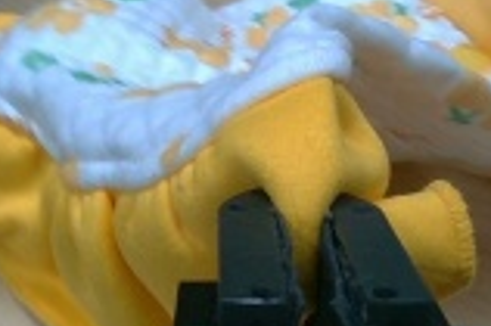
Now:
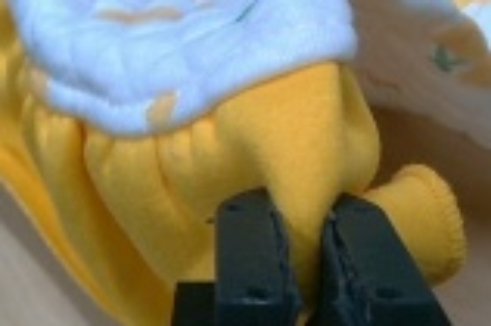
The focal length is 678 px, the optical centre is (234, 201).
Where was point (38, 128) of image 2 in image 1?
moved
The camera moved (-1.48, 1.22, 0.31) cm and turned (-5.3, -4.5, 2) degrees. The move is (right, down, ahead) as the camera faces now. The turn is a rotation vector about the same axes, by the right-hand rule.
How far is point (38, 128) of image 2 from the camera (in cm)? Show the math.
Same point in image 1: it moved, so can't triangulate
Depth ≈ 16.3 cm
